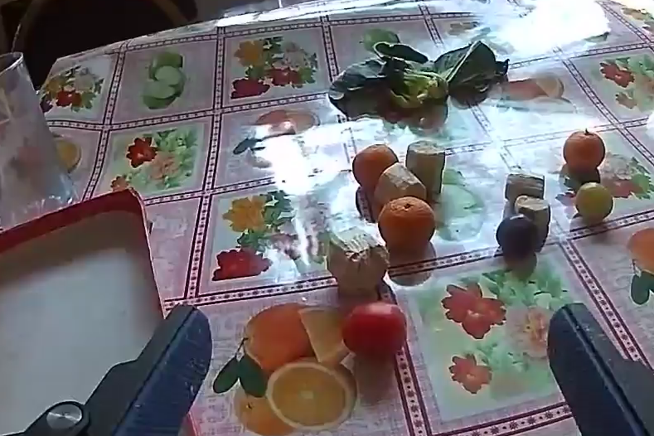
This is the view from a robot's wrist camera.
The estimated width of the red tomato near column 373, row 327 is 1.3 inches.
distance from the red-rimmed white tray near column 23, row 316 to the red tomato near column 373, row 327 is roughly 10.2 inches
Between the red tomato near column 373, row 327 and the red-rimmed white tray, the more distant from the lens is the red-rimmed white tray.
